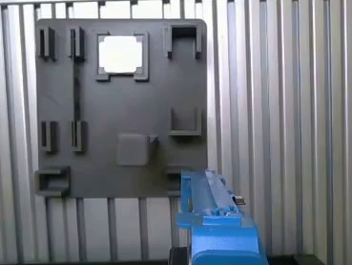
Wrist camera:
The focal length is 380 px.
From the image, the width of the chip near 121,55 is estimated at 2 inches.
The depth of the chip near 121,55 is 18 inches.
